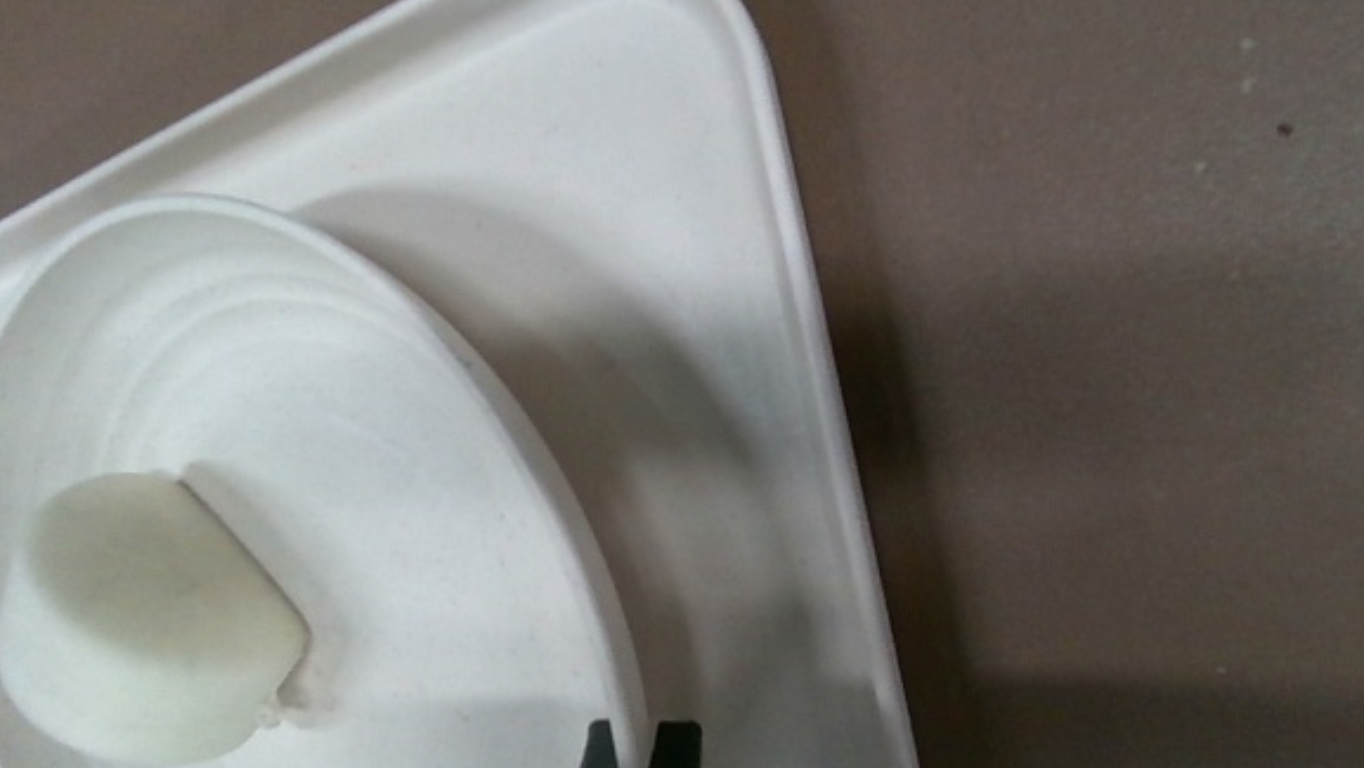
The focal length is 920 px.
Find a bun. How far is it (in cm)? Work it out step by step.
Position in the image: (145, 620)
Endpoints: (36, 514), (238, 746)
Apparent size = sqrt((238 - 36)**2 + (746 - 514)**2) = 308 px
True size ~ 6.1 cm
Depth = focal length * true size / apparent size = 920 * 6.1 / 308 = 18.2 cm
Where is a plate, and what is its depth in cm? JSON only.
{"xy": [440, 556], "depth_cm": 17.7}
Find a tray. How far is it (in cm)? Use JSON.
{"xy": [655, 152], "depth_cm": 15.6}
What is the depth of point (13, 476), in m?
0.207
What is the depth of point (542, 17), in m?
0.160
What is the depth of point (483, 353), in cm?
17.7
